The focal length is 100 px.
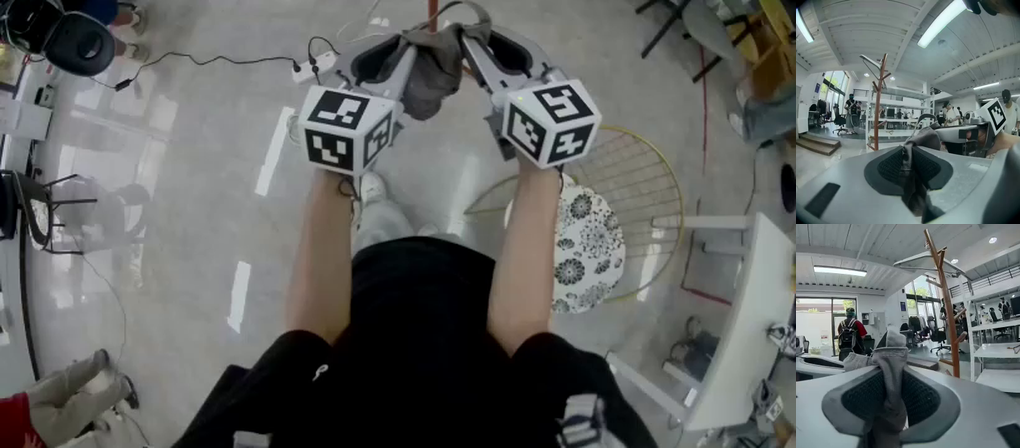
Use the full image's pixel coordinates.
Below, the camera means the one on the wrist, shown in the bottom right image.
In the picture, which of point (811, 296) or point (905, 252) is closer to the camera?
point (905, 252)

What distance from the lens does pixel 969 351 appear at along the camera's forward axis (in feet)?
9.26

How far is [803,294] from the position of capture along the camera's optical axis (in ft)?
7.54

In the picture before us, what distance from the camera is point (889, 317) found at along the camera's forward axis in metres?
4.36

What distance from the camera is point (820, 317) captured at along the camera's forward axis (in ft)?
9.42

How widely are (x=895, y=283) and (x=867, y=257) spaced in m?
1.76

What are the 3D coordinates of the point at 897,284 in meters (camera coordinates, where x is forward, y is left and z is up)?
(3.446, 0.337, 1.870)

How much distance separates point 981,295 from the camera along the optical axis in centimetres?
122.4

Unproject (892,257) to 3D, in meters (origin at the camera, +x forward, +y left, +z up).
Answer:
(2.119, 0.351, 1.957)

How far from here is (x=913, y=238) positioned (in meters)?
1.54

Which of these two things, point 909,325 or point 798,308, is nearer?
point 798,308

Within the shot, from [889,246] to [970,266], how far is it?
170.6 cm

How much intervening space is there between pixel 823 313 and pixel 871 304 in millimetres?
1913

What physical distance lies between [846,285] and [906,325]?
299.2 centimetres

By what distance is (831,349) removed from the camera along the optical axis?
273.2 centimetres

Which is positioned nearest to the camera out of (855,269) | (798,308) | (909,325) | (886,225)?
(886,225)

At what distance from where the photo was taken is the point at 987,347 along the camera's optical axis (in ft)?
5.01
